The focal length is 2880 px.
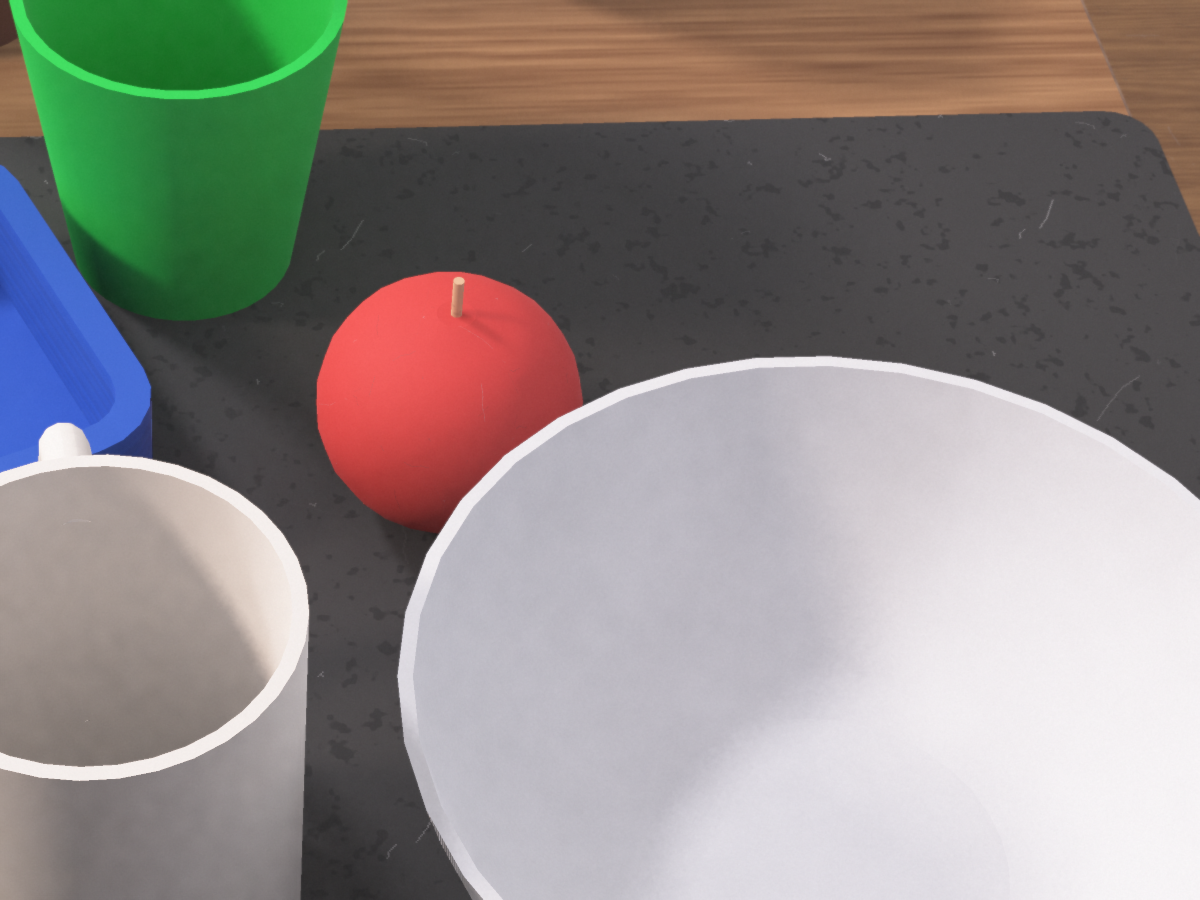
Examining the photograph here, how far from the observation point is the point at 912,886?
0.616m

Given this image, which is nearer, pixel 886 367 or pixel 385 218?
pixel 886 367

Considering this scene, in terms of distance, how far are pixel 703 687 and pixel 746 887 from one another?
0.053m

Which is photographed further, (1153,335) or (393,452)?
(1153,335)

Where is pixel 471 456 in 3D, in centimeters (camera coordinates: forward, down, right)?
(64.2, 0.1, -2.9)

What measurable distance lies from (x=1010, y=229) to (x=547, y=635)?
21.6 cm

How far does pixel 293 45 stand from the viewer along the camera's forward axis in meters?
0.717

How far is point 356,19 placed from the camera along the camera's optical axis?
0.812 meters

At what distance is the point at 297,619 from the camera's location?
0.531 metres

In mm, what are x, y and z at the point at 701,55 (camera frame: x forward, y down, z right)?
(815, -111, 29)

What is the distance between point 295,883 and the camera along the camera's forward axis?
1.896 ft

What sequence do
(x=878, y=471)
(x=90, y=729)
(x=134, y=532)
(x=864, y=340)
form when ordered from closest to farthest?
(x=134, y=532) < (x=90, y=729) < (x=878, y=471) < (x=864, y=340)

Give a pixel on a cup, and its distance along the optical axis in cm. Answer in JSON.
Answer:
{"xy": [181, 161], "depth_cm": 67.2}

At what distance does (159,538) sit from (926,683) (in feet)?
0.606

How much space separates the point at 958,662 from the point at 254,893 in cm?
18.1

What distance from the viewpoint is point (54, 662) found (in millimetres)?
591

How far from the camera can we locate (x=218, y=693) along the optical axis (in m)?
0.593

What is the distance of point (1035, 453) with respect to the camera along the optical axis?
64.1cm
